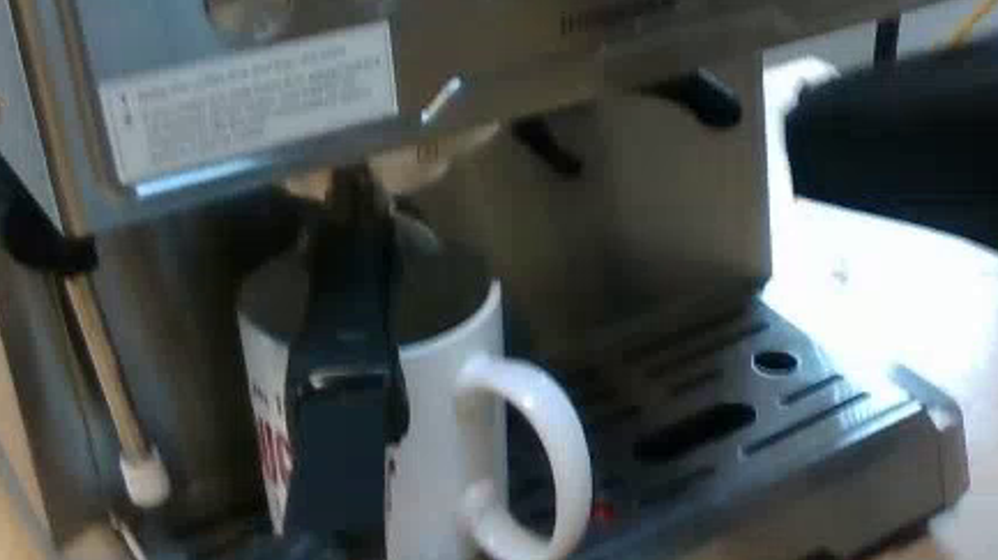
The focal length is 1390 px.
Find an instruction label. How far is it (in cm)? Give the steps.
Location: (208, 111)
Edges: (109, 134), (393, 73)
Apparent size = sqrt((393 - 109)^2 + (134 - 73)^2) = 290 px
Real size ≈ 6.8 cm
Distance = focal length * real size / apparent size = 1390 * 6.8 / 290 = 32.6 cm
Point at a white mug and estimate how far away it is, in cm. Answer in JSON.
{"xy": [450, 515], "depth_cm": 44.8}
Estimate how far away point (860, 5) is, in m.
0.44
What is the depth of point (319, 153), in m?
0.34
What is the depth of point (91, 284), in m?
0.42
